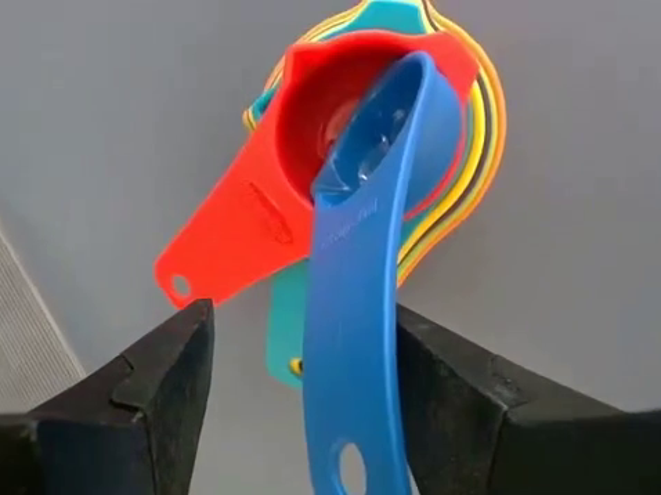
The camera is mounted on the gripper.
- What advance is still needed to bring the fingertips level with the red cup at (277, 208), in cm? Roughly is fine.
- Close to 5 cm.
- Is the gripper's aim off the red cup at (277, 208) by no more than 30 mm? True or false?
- true
